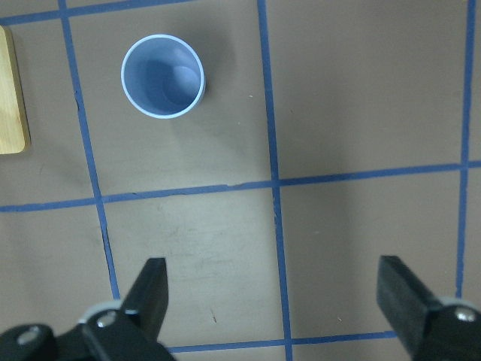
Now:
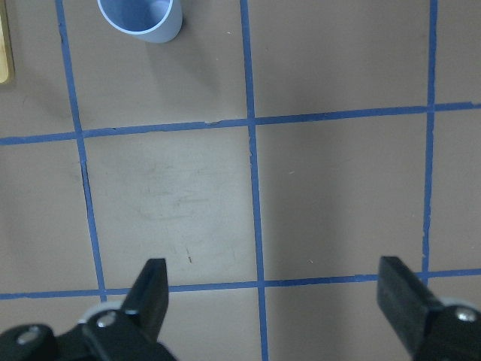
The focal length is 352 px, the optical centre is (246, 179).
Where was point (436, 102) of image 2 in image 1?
[470, 159]
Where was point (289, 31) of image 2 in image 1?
[314, 91]
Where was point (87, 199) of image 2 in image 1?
[109, 263]
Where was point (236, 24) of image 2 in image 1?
[257, 85]
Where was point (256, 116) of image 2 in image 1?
[280, 177]
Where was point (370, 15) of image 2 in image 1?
[399, 72]
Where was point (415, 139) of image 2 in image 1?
[448, 197]
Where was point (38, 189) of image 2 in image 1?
[60, 253]
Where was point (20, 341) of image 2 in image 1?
on the gripper
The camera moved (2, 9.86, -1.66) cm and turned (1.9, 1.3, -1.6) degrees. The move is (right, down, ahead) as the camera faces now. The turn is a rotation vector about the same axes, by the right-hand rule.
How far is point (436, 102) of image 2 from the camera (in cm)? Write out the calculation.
Match in image 1: (470, 159)
Lens distortion: small
With the camera's turn undone = (470, 159) rotated by (-1.9, -1.3, 1.6) degrees = (459, 177)
Parallax in y = 177 - 102 = 75 px
Pixels from centre = 177 - 179 = -2 px
Depth = (focal length · move down - pixels from centre · move ahead) / parallax = (352 · 9.86 - (-2) · (-1.66)) / 75 = (3470.72 - 3.32) / 75 = 3467.4 / 75 = 46.2 cm
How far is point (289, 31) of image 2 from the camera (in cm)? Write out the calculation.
Match in image 1: (314, 91)
Lens distortion: small
With the camera's turn undone = (314, 91) rotated by (-1.9, -1.3, 1.6) degrees = (308, 105)
Parallax in y = 105 - 31 = 74 px
Pixels from centre = 105 - 179 = -74 px
Depth = (focal length · move down - pixels from centre · move ahead) / parallax = (352 · 9.86 - (-74) · (-1.66)) / 74 = (3470.72 - 122.84) / 74 = 3347.88 / 74 = 45.2 cm
